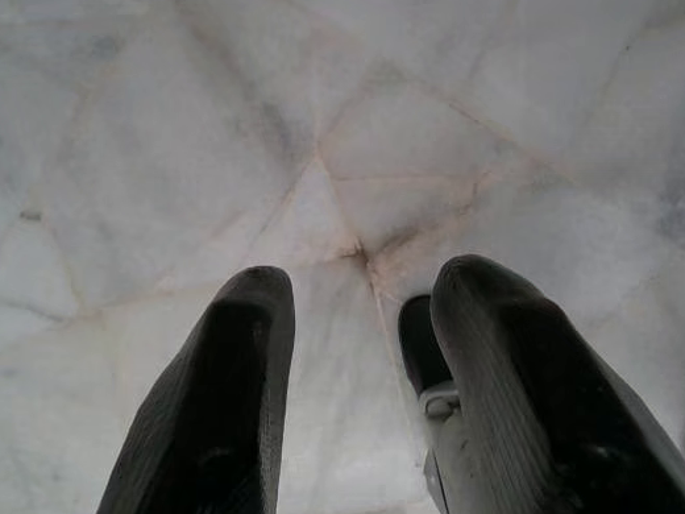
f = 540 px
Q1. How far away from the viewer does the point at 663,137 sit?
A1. Approximately 655 millimeters.

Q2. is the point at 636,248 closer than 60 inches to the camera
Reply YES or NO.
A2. YES

